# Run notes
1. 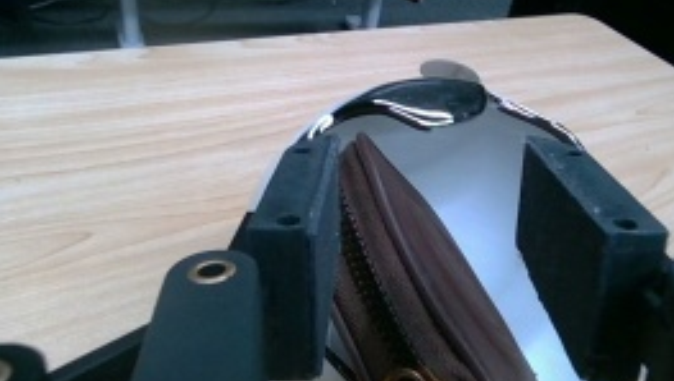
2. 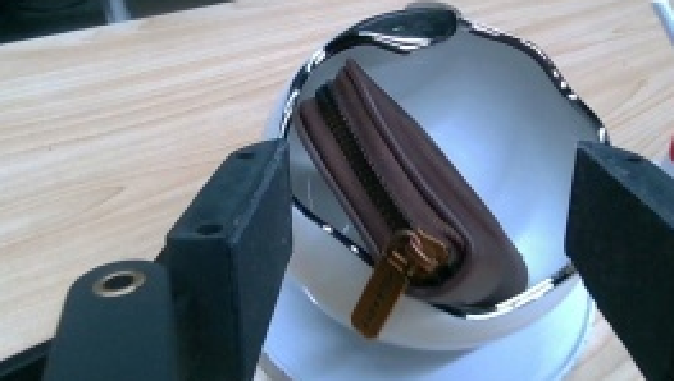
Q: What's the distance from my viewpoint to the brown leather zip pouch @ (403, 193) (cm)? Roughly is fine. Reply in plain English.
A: Maybe 15 cm.
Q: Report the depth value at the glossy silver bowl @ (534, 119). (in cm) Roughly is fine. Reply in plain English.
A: Somewhere near 23 cm.
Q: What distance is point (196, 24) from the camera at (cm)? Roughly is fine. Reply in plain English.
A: The depth is 43 cm.
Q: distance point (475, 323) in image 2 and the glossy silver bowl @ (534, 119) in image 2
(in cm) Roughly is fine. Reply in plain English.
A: I'd say 10 cm.
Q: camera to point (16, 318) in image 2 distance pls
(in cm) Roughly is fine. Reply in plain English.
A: Somewhere near 25 cm.
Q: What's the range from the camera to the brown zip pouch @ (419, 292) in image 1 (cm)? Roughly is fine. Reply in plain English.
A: Its depth is about 12 cm.
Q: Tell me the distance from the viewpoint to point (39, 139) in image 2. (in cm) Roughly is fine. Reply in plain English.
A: It's roughly 33 cm from the lens.
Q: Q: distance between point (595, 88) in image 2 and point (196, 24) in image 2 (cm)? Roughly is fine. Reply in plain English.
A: Roughly 30 cm.
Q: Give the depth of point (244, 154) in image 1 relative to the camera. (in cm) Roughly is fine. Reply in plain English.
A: The camera is 33 cm from point (244, 154) in image 1.
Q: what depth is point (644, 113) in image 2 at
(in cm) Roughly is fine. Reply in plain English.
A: Point (644, 113) in image 2 sits about 37 cm away.
